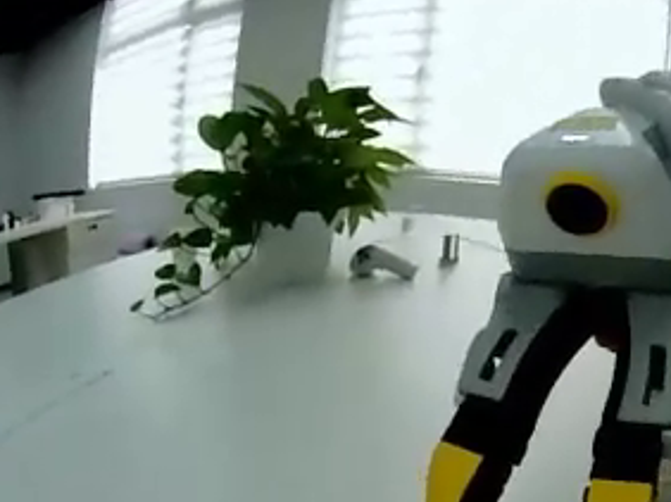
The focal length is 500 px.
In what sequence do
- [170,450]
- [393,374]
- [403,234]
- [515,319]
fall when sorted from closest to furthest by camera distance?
[515,319] < [170,450] < [393,374] < [403,234]

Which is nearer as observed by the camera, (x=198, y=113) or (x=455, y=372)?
(x=455, y=372)

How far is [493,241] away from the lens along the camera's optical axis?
137.9 centimetres

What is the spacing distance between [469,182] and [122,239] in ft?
8.420

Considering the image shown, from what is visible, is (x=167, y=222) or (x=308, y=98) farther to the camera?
(x=167, y=222)

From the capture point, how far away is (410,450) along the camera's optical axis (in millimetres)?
364

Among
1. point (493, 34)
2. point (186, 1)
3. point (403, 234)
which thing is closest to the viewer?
point (403, 234)

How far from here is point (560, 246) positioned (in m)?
0.177

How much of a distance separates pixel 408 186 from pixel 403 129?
31.3 cm

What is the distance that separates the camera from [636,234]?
0.501 feet

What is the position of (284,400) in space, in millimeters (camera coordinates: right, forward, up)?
(-51, 458, -136)

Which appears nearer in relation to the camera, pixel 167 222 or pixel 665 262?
pixel 665 262

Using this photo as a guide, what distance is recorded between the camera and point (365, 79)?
2.648 meters

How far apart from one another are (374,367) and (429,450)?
17.0 centimetres

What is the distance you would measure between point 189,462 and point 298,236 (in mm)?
517

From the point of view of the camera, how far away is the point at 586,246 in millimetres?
170

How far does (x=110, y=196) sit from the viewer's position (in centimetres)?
367.3

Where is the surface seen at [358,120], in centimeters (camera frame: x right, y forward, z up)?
(2.8, 86.4, 22.8)

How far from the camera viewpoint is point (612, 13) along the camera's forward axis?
2040 mm

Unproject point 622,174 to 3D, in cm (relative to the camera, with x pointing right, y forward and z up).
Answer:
(9.1, 14.7, 2.9)

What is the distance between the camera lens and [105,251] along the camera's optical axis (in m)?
3.080

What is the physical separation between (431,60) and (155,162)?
2.066 metres

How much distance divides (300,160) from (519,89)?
6.104ft
